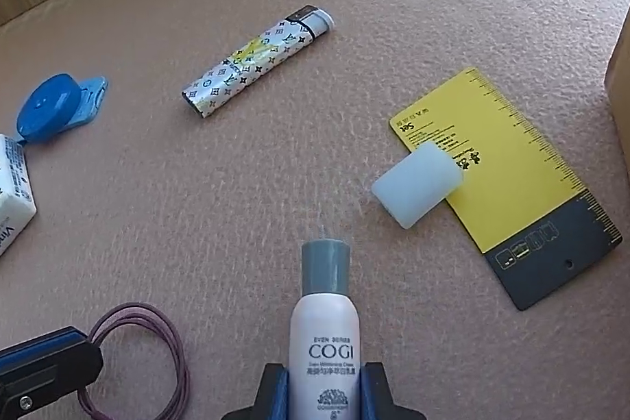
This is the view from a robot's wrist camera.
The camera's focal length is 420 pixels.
Q: If the camera panned right, would the yellow ruler card at x=513, y=176's distance from the centre of the view grow?
A: no
Q: Pulling the translucent cap at x=417, y=186 to centre it in the picture: is the leading edge its right or left side?
A: left
Q: Listing them right to left as the camera sees them, which should I name first, the translucent cap at x=417, y=186 or the yellow ruler card at x=513, y=176?
A: the yellow ruler card
